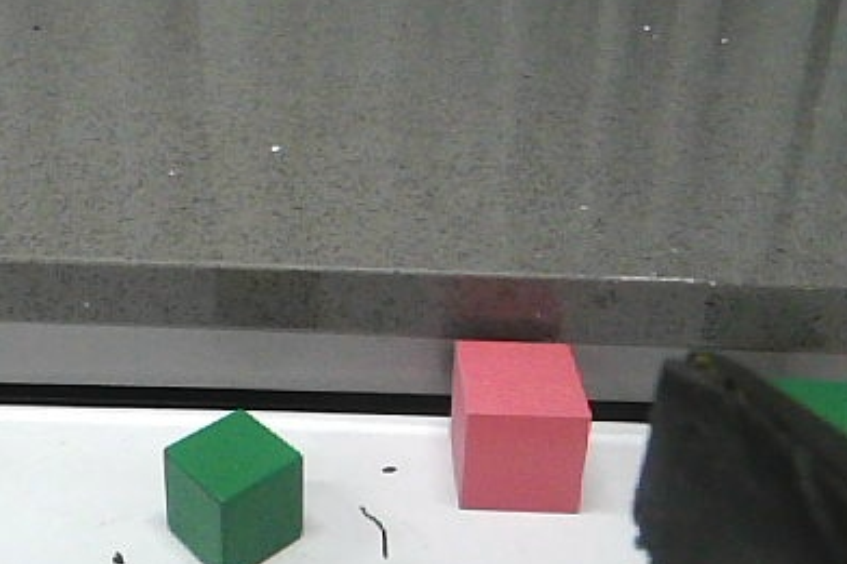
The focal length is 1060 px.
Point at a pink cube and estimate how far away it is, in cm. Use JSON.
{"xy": [519, 407], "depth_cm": 51.1}
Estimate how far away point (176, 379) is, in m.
0.602
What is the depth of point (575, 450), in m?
0.513
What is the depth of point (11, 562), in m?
0.501
